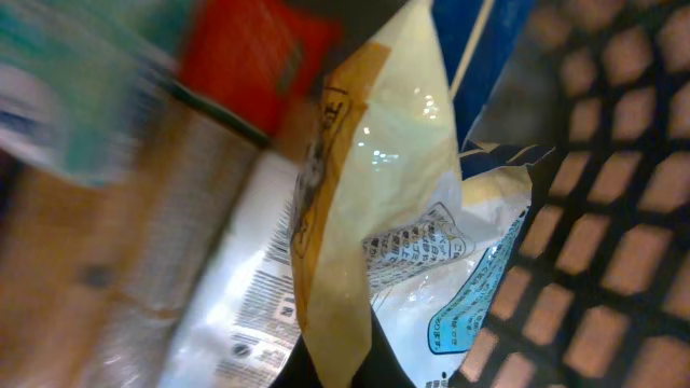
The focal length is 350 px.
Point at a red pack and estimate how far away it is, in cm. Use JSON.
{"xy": [253, 54], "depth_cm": 13.2}
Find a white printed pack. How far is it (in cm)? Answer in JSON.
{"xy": [248, 313], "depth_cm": 13.8}
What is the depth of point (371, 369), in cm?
6.3
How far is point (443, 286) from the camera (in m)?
0.111
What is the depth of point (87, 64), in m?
0.095
